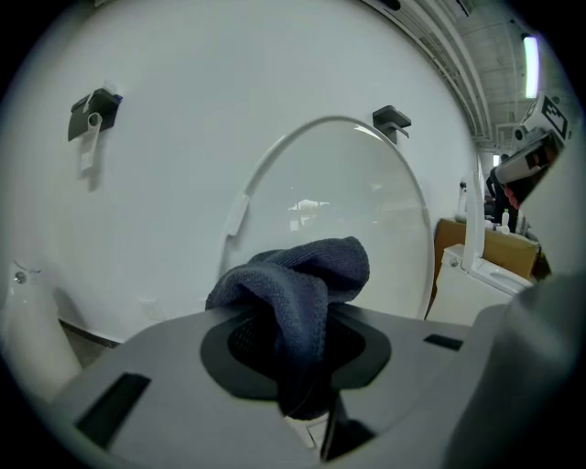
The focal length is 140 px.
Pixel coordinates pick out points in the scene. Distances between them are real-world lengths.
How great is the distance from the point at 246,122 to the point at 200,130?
129 millimetres

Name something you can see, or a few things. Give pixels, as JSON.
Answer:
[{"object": "toilet lid", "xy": [349, 201]}]

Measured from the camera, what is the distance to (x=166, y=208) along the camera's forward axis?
11.95 inches

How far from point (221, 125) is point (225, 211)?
243 mm

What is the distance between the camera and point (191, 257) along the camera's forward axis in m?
0.358

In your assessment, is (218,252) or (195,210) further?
(218,252)

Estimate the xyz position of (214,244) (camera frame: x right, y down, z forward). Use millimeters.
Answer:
(-229, 35, 372)

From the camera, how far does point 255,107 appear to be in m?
0.311

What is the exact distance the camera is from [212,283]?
0.395 meters

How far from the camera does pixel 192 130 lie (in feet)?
0.906

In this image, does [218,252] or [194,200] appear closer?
[194,200]

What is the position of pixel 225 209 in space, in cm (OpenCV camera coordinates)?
(-18.8, -6.4, 36.1)

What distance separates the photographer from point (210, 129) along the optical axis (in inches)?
11.49

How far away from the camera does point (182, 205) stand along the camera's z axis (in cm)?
31.9

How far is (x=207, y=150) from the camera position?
12.05 inches

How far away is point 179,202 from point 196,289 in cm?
28.0

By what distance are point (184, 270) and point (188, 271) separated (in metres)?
0.012
